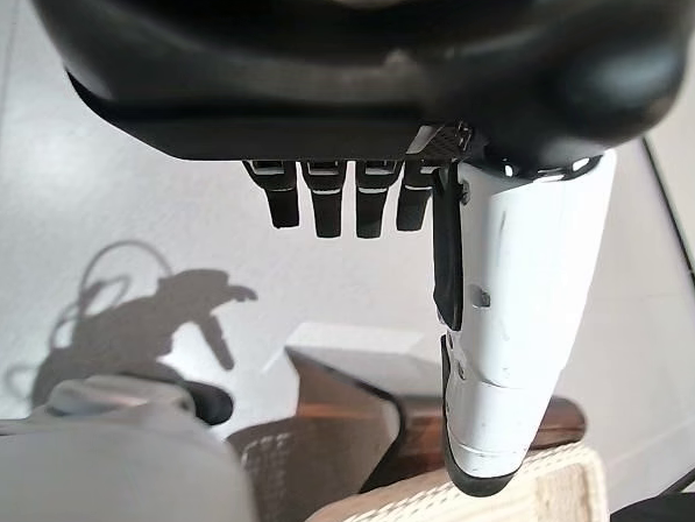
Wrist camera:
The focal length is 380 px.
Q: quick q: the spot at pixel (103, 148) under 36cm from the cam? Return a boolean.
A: False
